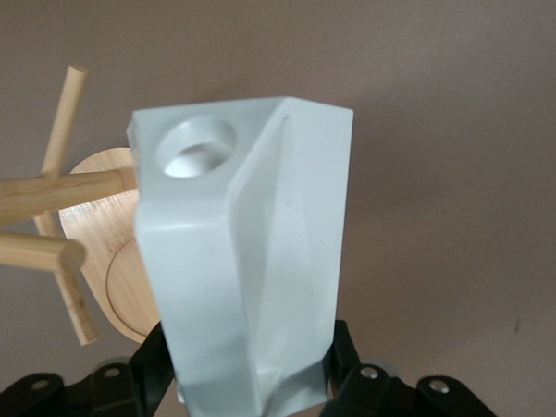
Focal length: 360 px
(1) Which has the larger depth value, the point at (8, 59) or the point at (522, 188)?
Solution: The point at (522, 188).
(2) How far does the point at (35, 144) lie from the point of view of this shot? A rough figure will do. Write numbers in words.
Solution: Fourteen inches.
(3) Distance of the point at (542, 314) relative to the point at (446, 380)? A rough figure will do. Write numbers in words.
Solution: Seventeen inches.
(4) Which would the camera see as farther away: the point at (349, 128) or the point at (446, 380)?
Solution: The point at (349, 128).
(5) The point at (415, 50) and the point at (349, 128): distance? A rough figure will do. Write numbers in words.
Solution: Twelve inches.
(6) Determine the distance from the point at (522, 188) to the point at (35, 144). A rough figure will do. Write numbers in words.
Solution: Twenty-one inches.
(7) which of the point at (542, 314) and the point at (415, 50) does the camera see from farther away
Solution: The point at (542, 314).
